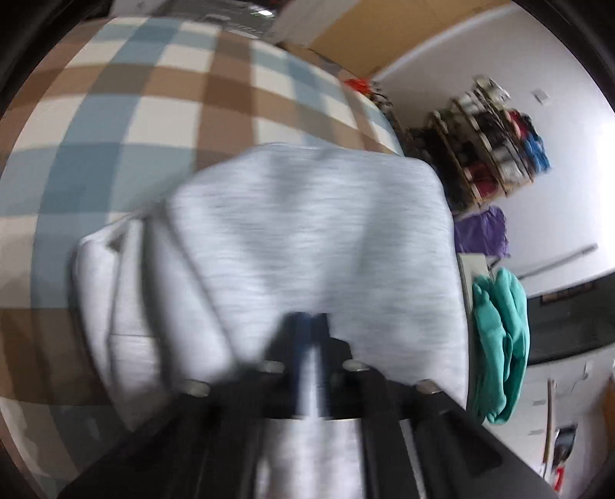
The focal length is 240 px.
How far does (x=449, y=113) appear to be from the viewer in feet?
3.623

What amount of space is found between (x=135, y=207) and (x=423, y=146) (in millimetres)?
1650

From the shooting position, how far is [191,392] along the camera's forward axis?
6.4 centimetres

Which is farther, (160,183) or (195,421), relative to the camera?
(160,183)

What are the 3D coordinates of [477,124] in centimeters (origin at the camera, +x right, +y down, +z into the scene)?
(98.5, -79.5, 94.2)

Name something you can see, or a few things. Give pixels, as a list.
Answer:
- checked bedcover [127,126]

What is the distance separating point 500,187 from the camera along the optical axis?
0.954 metres

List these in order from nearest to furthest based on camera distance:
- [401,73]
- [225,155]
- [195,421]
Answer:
[195,421], [225,155], [401,73]

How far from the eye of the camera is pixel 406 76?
4.965 ft

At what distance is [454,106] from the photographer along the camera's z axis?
3.508 ft

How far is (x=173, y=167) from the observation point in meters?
0.145

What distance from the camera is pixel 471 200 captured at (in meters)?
1.093

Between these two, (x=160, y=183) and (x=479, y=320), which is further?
(x=479, y=320)

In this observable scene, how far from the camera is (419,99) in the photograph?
1.475 m

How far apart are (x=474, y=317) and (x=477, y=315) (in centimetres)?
1.0

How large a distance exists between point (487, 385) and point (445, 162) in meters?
1.332

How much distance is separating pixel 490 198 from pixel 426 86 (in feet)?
3.816

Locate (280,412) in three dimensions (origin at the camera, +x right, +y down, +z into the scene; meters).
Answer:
(-0.010, 0.053, 0.071)
